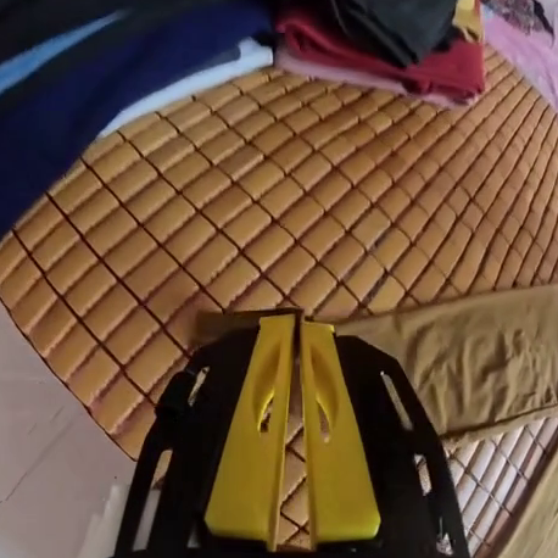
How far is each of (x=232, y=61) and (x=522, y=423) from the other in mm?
475

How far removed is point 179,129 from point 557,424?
53.1 centimetres

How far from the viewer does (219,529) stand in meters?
0.055

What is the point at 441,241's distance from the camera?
1.083 feet

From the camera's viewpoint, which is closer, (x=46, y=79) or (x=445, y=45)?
(x=46, y=79)

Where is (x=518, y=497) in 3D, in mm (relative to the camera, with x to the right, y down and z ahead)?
(261, 234, 264)

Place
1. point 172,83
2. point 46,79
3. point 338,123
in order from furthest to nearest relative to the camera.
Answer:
point 338,123
point 172,83
point 46,79

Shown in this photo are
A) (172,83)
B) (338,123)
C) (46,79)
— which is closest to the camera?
(46,79)

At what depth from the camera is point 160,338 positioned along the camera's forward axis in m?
0.246

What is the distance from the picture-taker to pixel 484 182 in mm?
386

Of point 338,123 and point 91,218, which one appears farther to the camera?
point 338,123

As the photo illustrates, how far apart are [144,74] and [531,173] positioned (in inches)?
20.54

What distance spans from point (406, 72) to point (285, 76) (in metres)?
0.133

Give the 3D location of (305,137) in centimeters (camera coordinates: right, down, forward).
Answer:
(2.5, -14.4, 33.3)

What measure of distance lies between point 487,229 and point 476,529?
33.3 cm

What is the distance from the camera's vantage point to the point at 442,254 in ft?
1.064

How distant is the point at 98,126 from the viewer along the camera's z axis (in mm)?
240

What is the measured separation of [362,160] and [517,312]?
240 millimetres

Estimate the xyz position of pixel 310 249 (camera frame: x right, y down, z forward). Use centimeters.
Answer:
(2.6, -2.6, 29.4)

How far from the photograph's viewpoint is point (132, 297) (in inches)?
9.87

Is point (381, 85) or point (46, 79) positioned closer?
point (46, 79)

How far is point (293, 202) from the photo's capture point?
1.005 ft

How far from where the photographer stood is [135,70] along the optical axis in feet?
0.749
